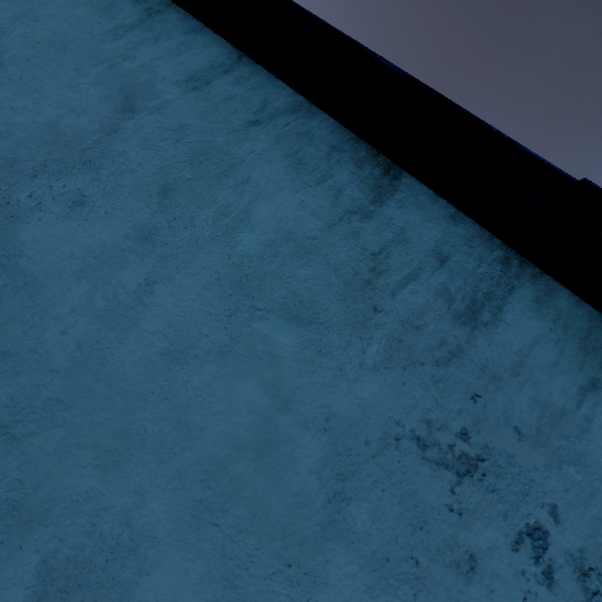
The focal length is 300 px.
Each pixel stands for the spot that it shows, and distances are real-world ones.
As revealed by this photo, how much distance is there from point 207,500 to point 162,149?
1025 millimetres

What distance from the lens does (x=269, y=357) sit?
0.76 meters

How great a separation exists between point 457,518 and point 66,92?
1737 millimetres

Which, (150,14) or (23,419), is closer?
(23,419)

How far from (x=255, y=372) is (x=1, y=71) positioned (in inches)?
57.1

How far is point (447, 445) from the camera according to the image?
2.30 ft

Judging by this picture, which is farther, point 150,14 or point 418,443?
point 150,14

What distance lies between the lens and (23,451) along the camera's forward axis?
0.67 metres

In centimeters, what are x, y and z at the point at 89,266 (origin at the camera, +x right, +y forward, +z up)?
(-58, 83, 10)

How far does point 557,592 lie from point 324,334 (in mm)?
702

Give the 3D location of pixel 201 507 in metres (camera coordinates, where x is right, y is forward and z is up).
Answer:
(-0.21, 0.64, -0.44)

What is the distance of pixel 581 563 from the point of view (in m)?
0.63

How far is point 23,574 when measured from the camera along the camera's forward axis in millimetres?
592

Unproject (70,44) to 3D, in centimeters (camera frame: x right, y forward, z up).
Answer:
(-89, 116, 99)

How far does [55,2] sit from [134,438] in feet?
5.85

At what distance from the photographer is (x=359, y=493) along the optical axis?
66cm

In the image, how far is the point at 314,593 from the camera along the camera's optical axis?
23.5 inches

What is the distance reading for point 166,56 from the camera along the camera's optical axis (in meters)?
1.16

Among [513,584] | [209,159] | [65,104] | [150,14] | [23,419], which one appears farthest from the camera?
[150,14]

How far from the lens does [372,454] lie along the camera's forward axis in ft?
2.26

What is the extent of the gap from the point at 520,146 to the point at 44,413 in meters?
1.49

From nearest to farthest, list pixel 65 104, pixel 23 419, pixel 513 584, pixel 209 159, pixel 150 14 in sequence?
pixel 513 584
pixel 23 419
pixel 209 159
pixel 65 104
pixel 150 14
